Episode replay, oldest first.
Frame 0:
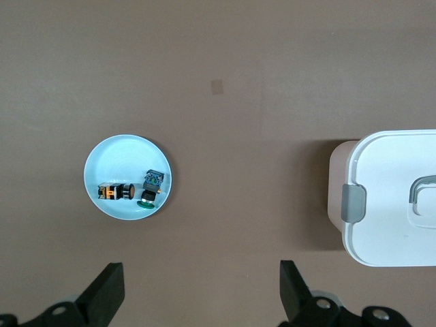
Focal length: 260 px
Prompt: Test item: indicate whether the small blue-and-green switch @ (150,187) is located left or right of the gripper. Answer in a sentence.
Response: To reach the small blue-and-green switch @ (150,187), the hand has to go left.

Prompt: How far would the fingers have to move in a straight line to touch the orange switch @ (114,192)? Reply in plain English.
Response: Straight-line range from the fingertips to the orange switch @ (114,192): 430 millimeters.

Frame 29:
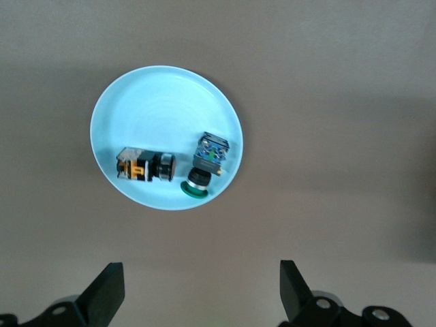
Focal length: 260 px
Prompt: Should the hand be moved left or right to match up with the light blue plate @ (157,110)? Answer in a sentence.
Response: Measured against the claw, the light blue plate @ (157,110) lies left.

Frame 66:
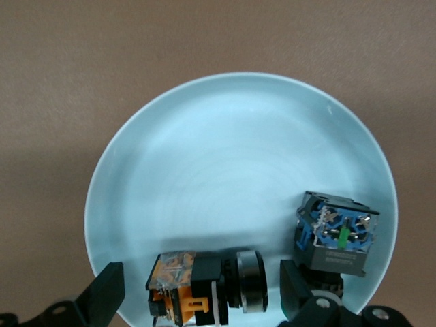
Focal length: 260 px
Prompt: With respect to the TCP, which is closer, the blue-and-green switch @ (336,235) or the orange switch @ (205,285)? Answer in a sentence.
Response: Of the blue-and-green switch @ (336,235) and the orange switch @ (205,285), the one closer to the gripper's fingertips is the orange switch.

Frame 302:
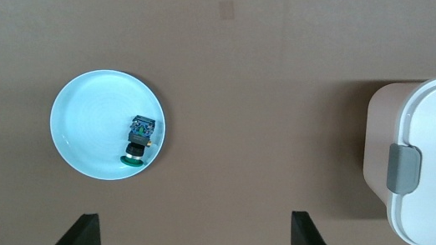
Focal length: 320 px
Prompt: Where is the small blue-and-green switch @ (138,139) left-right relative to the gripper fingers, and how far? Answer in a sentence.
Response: Laterally, the small blue-and-green switch @ (138,139) lies away from the gripper tips by 117 millimeters left.

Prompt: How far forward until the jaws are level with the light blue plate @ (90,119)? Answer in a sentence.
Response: Depth-wise, along the approach, the light blue plate @ (90,119) lies in front of the fingers by 374 millimeters.

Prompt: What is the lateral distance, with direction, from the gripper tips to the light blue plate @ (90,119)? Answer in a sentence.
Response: The arm's lateral step to align the jaws with the light blue plate @ (90,119) is 202 millimeters left.

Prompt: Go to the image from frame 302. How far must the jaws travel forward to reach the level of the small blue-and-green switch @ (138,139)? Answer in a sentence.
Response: The along-axis distance from the fingertips to the small blue-and-green switch @ (138,139) works out to 351 millimeters.

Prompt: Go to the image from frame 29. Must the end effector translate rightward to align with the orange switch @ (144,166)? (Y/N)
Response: N.

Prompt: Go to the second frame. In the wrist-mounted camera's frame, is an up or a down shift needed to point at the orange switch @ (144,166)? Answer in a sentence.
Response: Judging by the wrist camera, the tool tip reaches alignment with the orange switch @ (144,166) by moving up.

